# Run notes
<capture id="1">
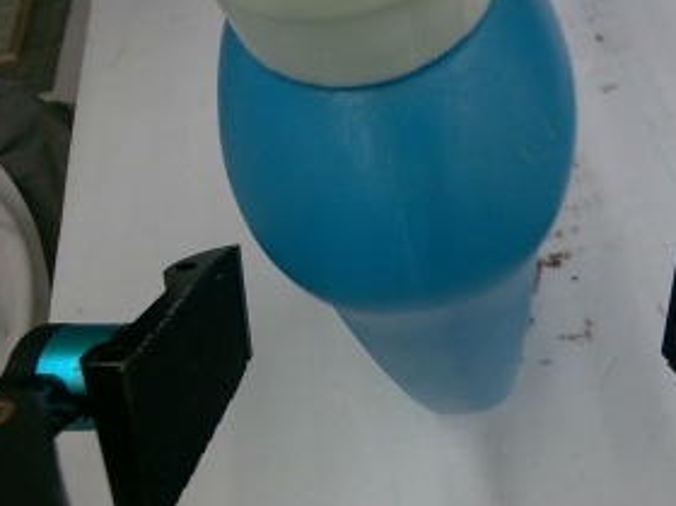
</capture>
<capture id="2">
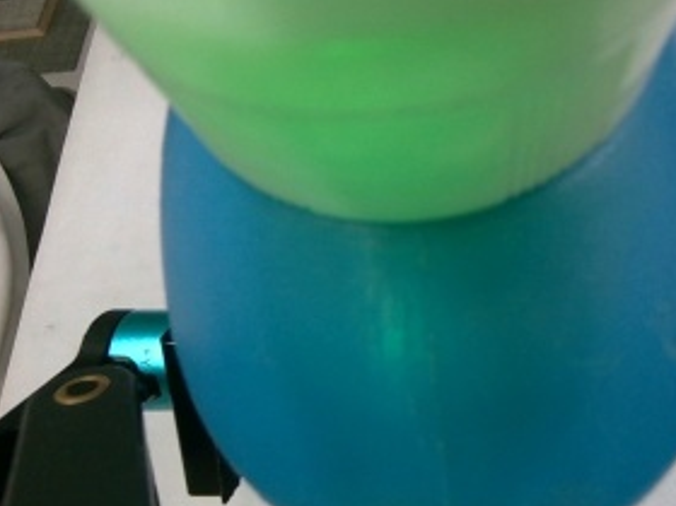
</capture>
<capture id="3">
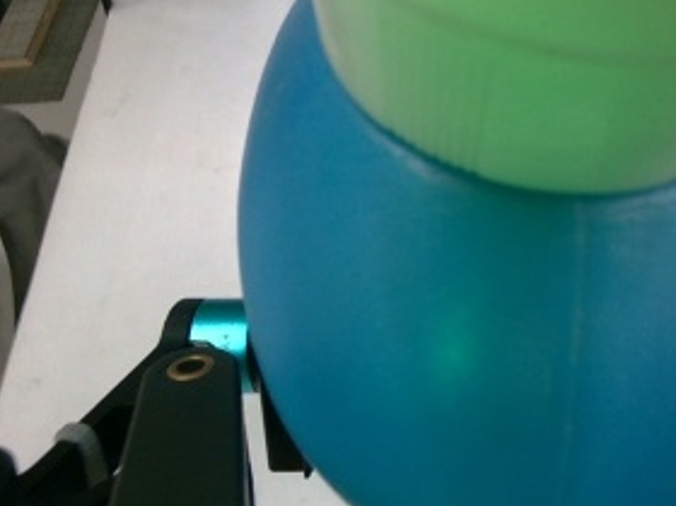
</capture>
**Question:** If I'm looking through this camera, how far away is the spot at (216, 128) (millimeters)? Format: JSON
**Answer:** {"value_mm": 297}

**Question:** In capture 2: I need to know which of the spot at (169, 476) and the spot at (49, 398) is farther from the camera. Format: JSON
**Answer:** {"value": "spot at (169, 476)"}

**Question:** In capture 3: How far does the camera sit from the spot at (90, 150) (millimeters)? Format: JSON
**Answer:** {"value_mm": 307}

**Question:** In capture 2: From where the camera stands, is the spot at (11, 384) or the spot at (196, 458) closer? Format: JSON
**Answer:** {"value": "spot at (196, 458)"}

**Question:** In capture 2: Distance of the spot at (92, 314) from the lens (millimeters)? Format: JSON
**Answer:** {"value_mm": 242}

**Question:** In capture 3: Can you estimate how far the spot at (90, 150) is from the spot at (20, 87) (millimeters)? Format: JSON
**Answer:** {"value_mm": 1250}

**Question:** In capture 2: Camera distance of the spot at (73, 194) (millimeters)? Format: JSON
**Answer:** {"value_mm": 272}

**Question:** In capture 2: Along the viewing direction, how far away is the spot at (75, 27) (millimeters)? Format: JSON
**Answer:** {"value_mm": 1341}

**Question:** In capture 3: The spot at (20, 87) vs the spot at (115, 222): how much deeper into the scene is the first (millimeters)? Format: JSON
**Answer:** {"value_mm": 1057}

